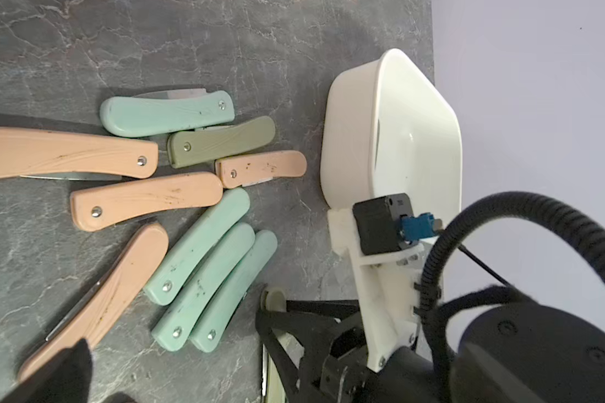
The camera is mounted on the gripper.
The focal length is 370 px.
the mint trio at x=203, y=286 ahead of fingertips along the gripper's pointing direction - 12.4 centimeters
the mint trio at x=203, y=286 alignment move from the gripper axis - 3.7 centimeters to the left, 9.6 centimeters down
